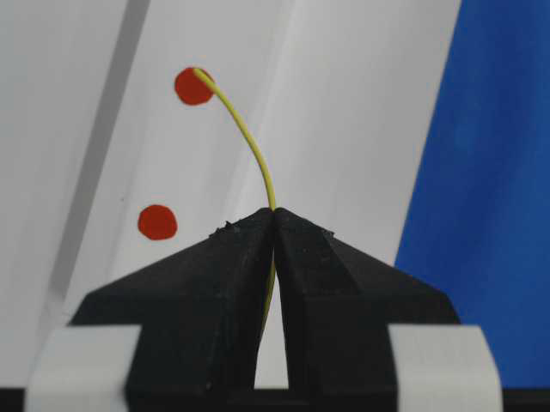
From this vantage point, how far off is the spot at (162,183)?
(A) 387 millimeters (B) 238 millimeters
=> (B)
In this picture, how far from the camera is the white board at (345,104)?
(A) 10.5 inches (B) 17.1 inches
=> (A)
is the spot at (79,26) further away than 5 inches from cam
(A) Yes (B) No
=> (A)
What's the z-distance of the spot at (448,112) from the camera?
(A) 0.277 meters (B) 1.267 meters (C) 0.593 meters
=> (A)
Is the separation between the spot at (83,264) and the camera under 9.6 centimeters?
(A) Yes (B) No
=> (B)
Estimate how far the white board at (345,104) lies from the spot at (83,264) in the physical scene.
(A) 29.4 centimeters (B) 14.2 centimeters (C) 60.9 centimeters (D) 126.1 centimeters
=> (B)
